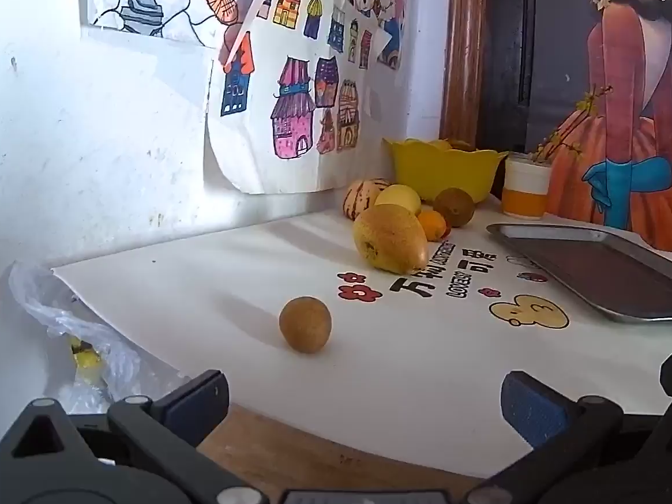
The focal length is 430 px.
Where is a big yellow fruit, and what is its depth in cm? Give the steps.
Position in the image: (388, 233)
Edges: (353, 238), (425, 238)
Apparent size = 425 - 353 = 72 px
True size ~ 5.8 cm
Distance from the camera = focal length * true size / apparent size = 430 * 5.8 / 72 = 34.6 cm
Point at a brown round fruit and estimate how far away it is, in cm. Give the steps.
Position in the image: (304, 322)
Edges: (305, 296), (305, 353)
Apparent size = 353 - 296 = 57 px
True size ~ 2.8 cm
Distance from the camera = focal length * true size / apparent size = 430 * 2.8 / 57 = 21.1 cm
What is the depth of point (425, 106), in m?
0.823
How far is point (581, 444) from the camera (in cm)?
7.2
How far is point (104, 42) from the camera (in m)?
0.209
